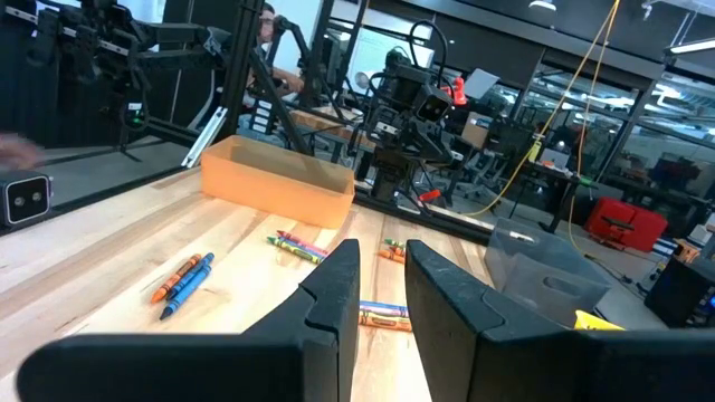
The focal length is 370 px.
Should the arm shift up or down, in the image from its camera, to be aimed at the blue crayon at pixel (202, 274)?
Needs to go down.

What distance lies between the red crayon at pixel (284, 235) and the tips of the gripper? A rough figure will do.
The red crayon at pixel (284, 235) is 433 millimeters away.

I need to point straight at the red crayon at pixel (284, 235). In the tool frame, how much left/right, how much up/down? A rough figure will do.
Aligning the claw with the red crayon at pixel (284, 235) in the gripper frame takes 118 millimeters to the left and 175 millimeters down.

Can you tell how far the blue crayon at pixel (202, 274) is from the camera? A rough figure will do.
Estimated at 383 millimeters.

